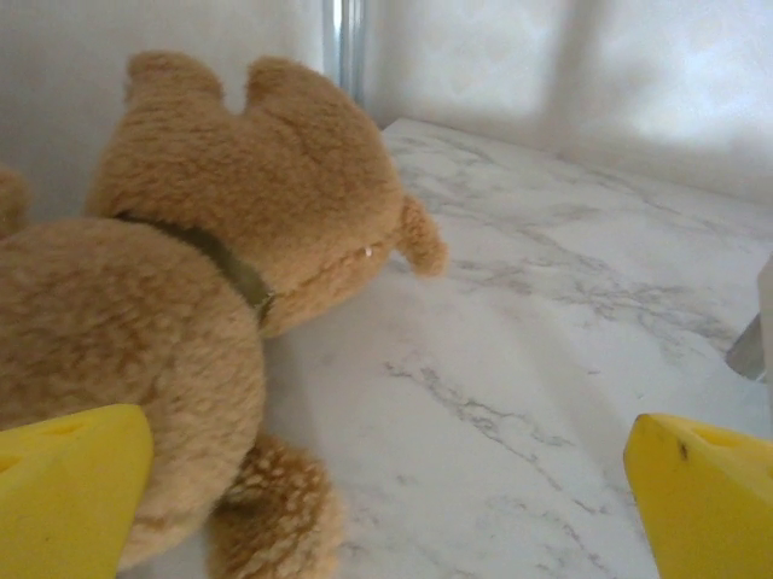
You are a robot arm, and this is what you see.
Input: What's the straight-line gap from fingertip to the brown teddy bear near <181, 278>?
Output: Approximately 9.9 cm
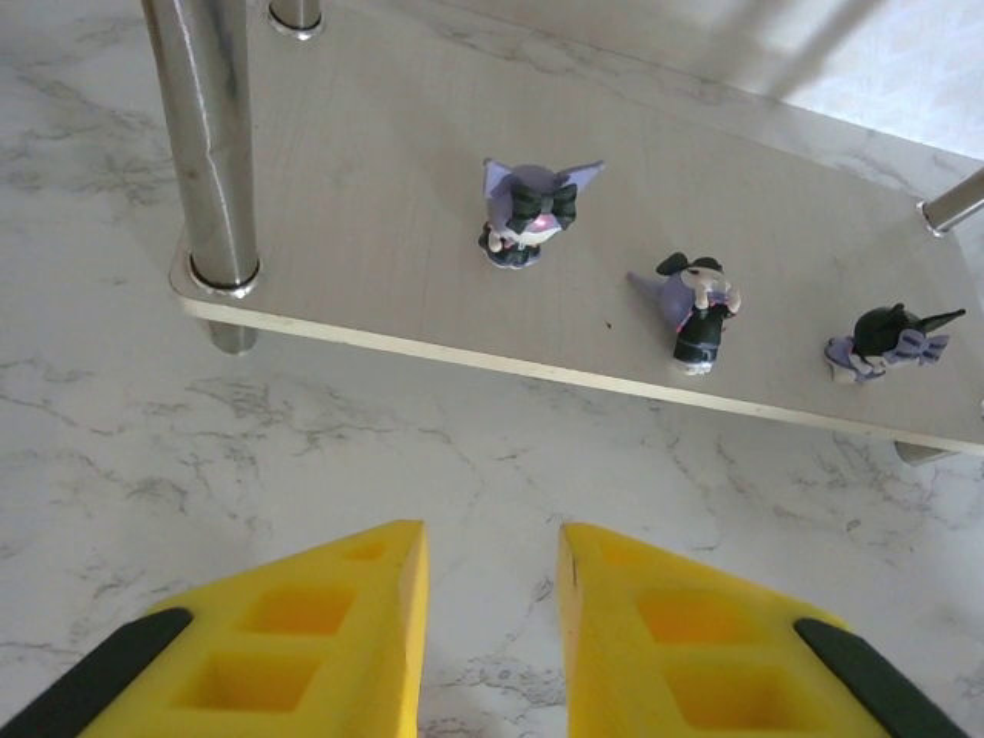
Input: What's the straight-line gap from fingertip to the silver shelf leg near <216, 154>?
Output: Approximately 15.5 cm
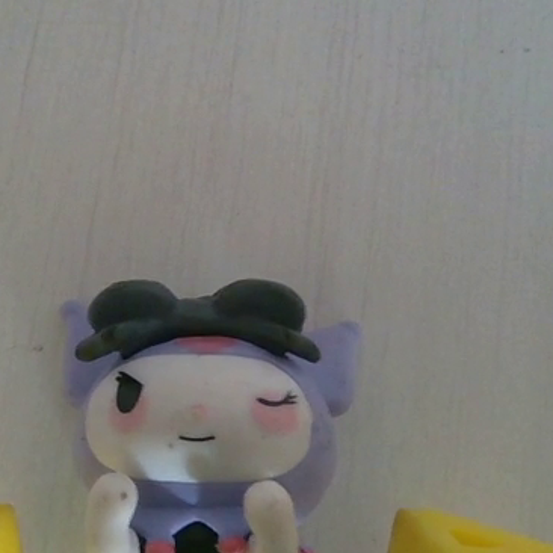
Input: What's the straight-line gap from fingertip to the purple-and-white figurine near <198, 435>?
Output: Approximately 3.3 cm
